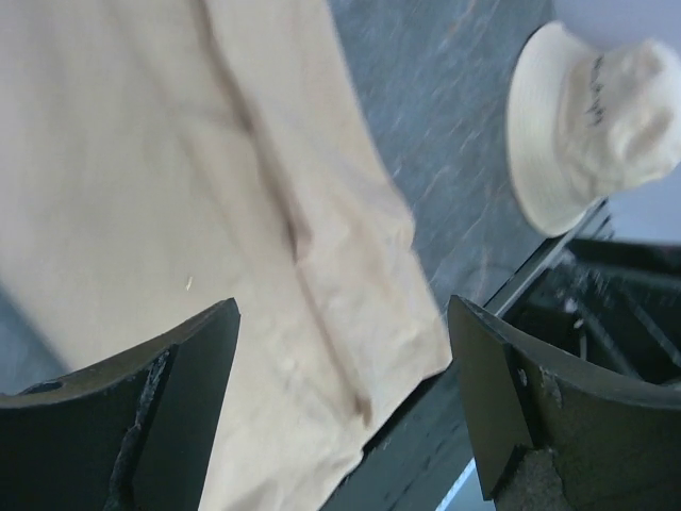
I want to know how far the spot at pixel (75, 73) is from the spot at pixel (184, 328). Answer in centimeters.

17.0

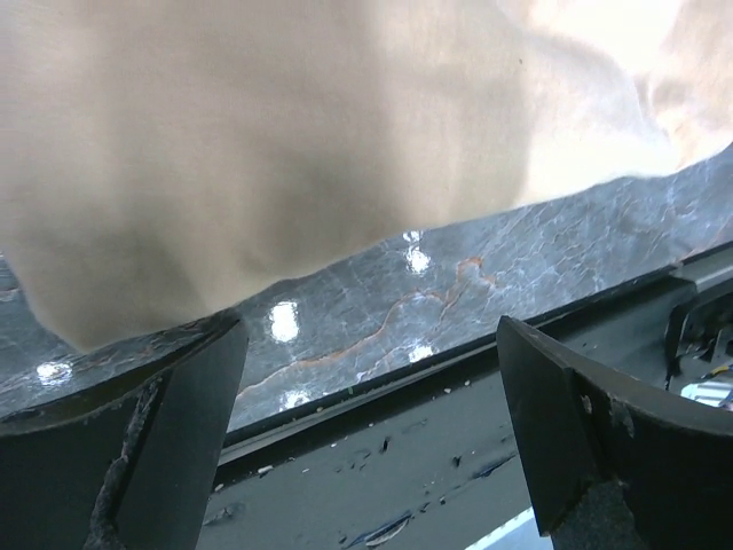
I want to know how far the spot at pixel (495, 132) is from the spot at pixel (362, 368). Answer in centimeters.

10.6

